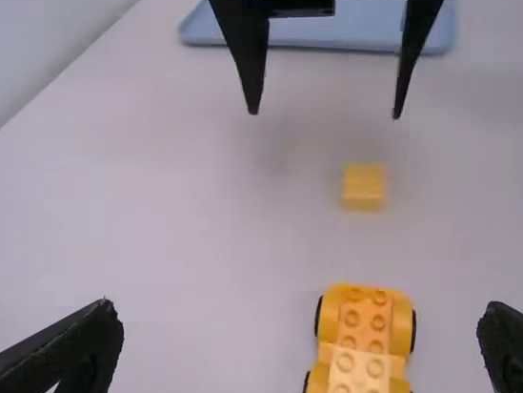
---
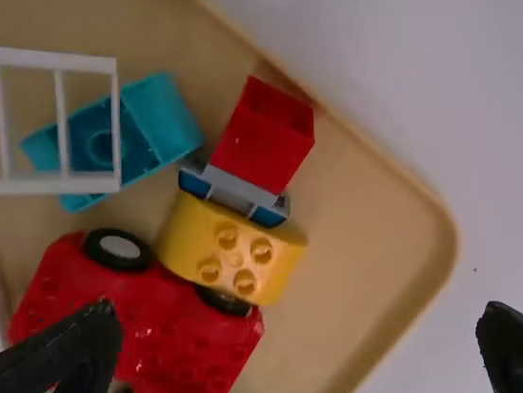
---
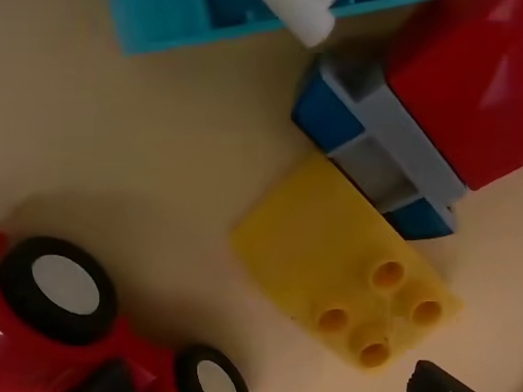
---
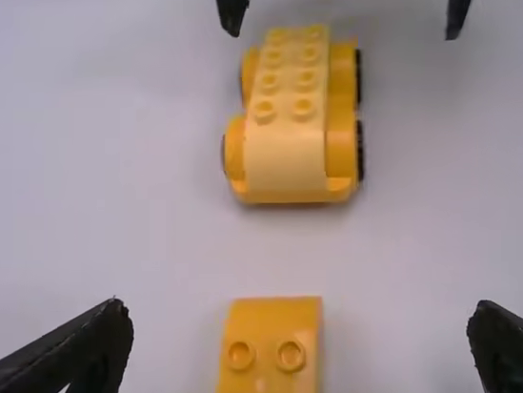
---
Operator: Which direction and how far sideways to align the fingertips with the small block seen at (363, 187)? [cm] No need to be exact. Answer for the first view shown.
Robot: 5 to the right
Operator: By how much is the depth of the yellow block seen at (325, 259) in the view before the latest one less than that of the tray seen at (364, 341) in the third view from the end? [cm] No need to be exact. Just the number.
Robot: 11
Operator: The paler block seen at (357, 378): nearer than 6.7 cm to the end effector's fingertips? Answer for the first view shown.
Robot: no
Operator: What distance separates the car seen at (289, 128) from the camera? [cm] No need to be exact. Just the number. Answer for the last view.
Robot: 14
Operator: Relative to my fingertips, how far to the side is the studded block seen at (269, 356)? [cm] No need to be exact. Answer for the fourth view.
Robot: 1 to the left
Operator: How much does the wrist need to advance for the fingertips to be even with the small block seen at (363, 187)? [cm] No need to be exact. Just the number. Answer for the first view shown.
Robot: 20
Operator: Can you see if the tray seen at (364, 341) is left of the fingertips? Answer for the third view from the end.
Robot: no
